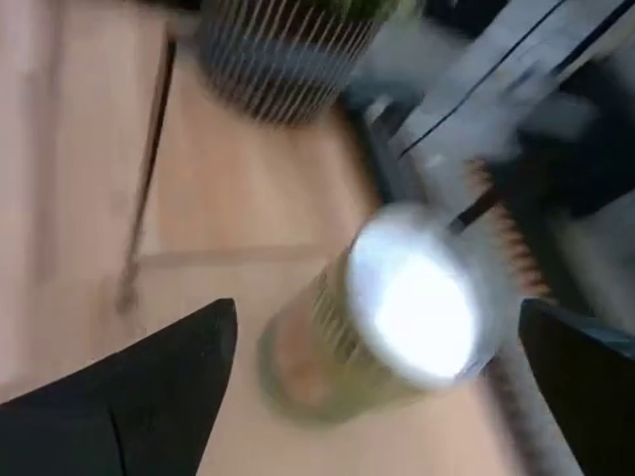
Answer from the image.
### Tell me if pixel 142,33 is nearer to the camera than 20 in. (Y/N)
Y.

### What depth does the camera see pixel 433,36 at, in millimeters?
2459

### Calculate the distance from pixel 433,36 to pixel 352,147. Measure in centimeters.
241.6

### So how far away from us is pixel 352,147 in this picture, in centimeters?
40.6

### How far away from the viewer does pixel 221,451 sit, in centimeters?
19.8

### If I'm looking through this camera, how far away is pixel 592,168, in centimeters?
197.1

